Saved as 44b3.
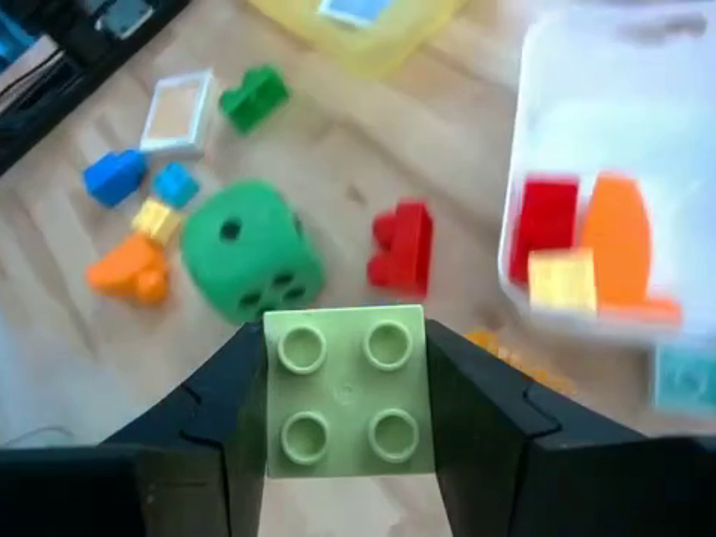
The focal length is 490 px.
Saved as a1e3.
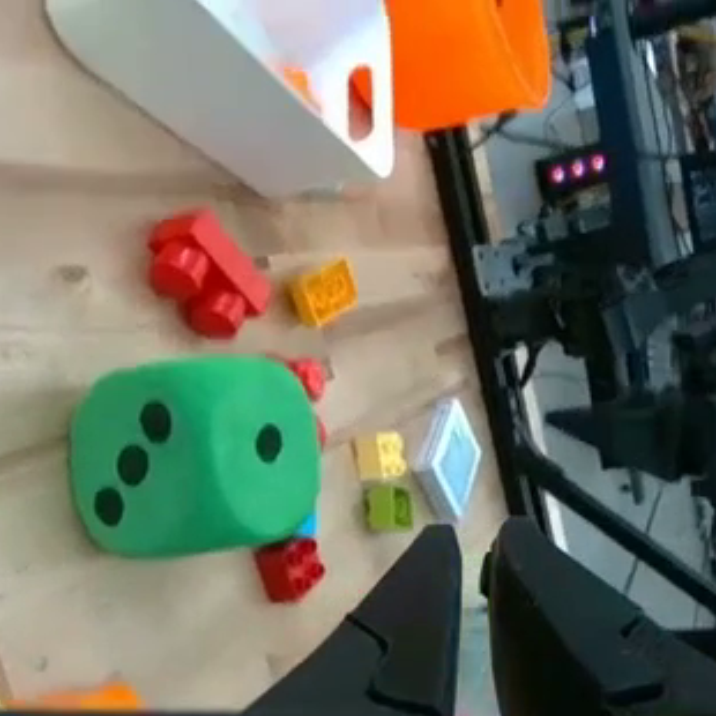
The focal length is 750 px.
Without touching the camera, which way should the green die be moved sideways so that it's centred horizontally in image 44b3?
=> right
